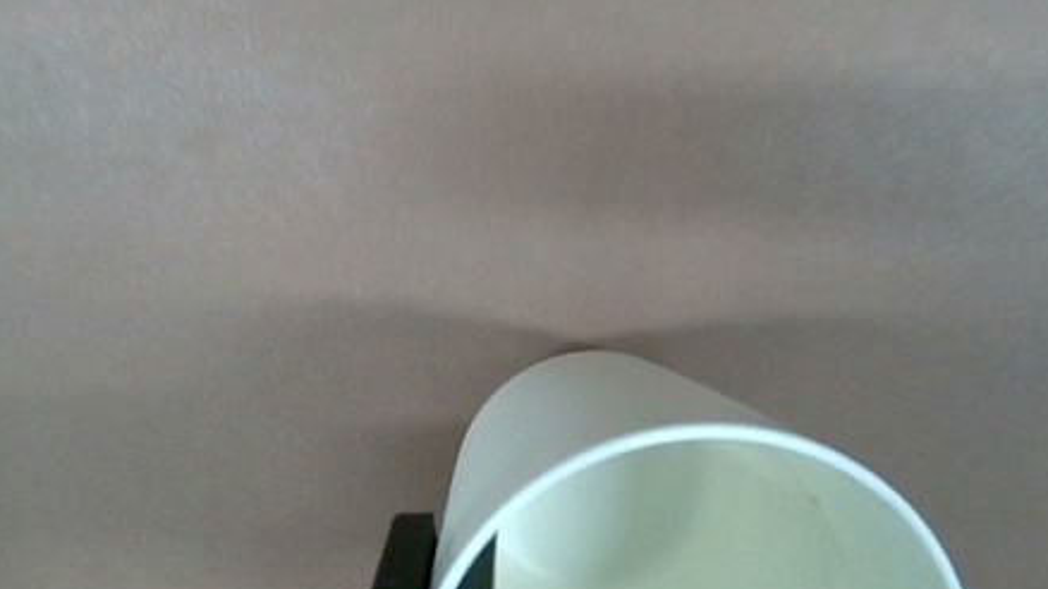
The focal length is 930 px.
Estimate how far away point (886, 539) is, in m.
0.151
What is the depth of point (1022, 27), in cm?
20.4
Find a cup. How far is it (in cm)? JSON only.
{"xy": [647, 506], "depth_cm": 20.7}
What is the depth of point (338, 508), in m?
0.220
